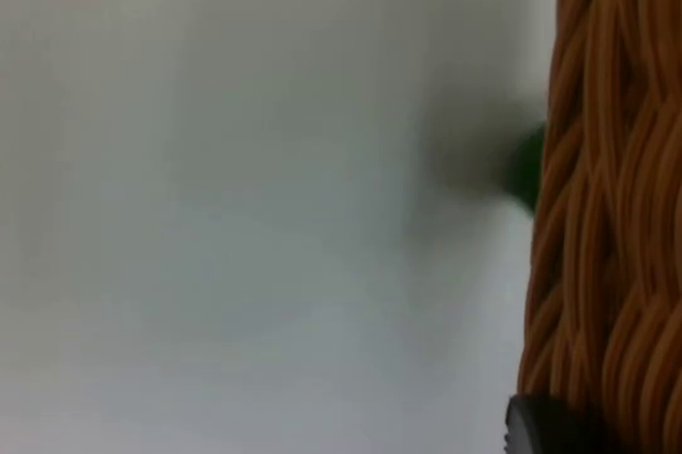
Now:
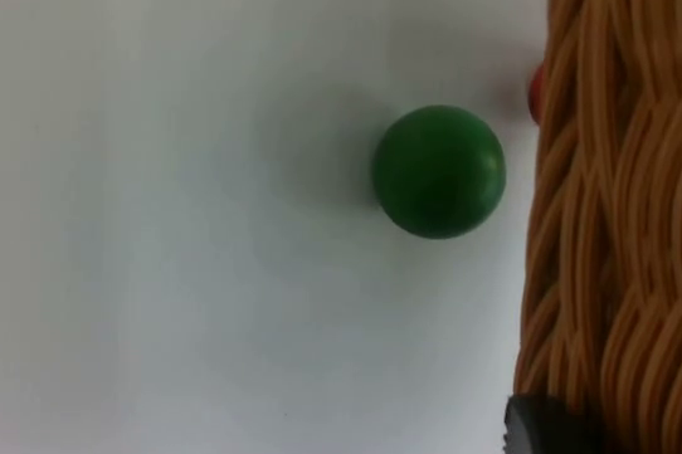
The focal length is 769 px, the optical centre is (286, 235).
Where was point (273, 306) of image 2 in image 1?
[400, 281]
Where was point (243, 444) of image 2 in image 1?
[362, 399]
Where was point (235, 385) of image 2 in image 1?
[362, 346]
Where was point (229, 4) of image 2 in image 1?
[398, 15]
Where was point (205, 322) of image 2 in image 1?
[345, 288]
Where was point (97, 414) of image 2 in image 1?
[253, 357]
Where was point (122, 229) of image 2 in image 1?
[291, 201]
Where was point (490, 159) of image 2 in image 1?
hidden
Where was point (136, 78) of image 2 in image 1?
[318, 73]
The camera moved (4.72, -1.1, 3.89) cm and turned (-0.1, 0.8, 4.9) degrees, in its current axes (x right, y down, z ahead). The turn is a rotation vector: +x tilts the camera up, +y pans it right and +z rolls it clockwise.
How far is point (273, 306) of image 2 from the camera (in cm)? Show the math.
Same point in image 1: (400, 281)
Lens distortion: small
Corrected for the turn = (400, 281) rotated by (0.1, -0.8, -4.9) degrees = (392, 270)
Parallax in x = 392 − 273 = 119 px
Pixels from centre = 392 − 286 = 106 px
Depth = (focal length × move right − pixels from centre × move ahead) ÷ parallax = (769 × 4.72 − 106 × 3.89) ÷ 119 = (3629.68 − 412.34) ÷ 119 = 3217.34 ÷ 119 = 27.0 cm
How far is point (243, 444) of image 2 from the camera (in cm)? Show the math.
Same point in image 1: (362, 399)
Lens distortion: small
Corrected for the turn = (362, 399) rotated by (0.1, -0.8, -4.9) degrees = (365, 391)
Parallax in x = 365 − 243 = 122 px
Pixels from centre = 365 − 286 = 79 px
Depth = (focal length × move right − pixels from centre × move ahead) ÷ parallax = (769 × 4.72 − 79 × 3.89) ÷ 122 = (3629.68 − 307.31) ÷ 122 = 3322.37 ÷ 122 = 27.2 cm
